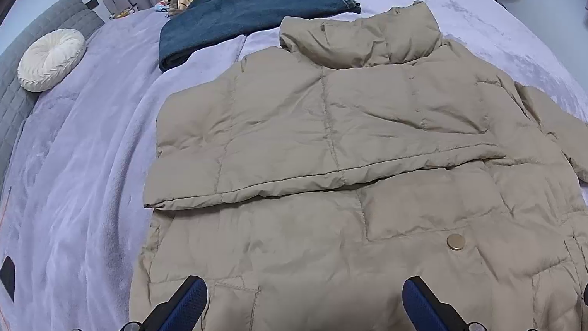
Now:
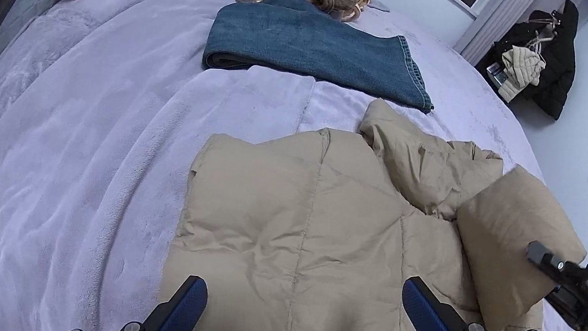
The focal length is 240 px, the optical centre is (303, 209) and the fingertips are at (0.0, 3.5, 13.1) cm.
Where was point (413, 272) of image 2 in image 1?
[338, 107]
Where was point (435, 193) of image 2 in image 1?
[353, 50]
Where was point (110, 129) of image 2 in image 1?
[112, 136]
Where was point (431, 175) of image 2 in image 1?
[341, 39]
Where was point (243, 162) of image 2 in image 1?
[184, 98]
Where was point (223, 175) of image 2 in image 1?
[173, 111]
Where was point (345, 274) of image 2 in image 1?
[266, 125]
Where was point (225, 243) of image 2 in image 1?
[182, 147]
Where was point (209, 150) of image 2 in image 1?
[164, 104]
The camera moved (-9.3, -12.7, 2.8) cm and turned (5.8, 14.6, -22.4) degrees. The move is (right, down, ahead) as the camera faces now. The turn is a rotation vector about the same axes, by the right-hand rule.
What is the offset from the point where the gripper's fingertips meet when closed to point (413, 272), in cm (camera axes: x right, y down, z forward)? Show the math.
In image 1: (338, 107)
Lens distortion: too large to triangulate
Depth by eye ≈ 20.3 cm
Right of the camera ≈ 10.3 cm
Down from the camera ≈ 6.0 cm
Offset = (right, down, depth) - fingertips = (10.3, 6.0, 20.3) - (0.0, 3.5, 13.1) = (10.3, 2.5, 7.2) cm
Would closing now pinch that exact spot? no
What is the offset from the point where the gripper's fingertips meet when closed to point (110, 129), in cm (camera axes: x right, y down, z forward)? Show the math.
In image 1: (112, 136)
Lens distortion: too large to triangulate
Depth by eye ≈ 18.9 cm
Right of the camera ≈ -21.4 cm
Down from the camera ≈ -8.8 cm
Offset = (right, down, depth) - fingertips = (-21.4, -8.8, 18.9) - (0.0, 3.5, 13.1) = (-21.4, -12.3, 5.8) cm
Would closing now pinch that exact spot? no
